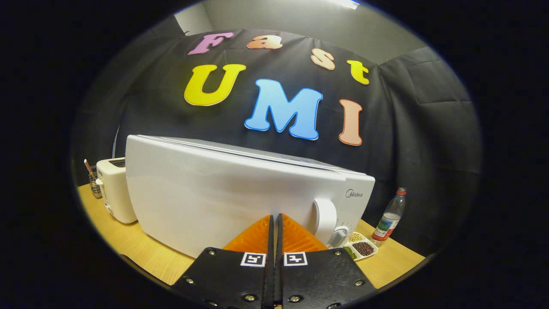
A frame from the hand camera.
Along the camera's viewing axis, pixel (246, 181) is 13.0 centimeters out.
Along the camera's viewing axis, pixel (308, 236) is 9.6 centimeters out.
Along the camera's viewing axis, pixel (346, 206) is 15.6 centimeters out.
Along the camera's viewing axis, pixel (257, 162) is 13.2 centimeters out.
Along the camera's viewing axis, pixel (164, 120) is 50.1 centimeters out.
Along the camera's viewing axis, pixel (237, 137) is 57.5 centimeters out.
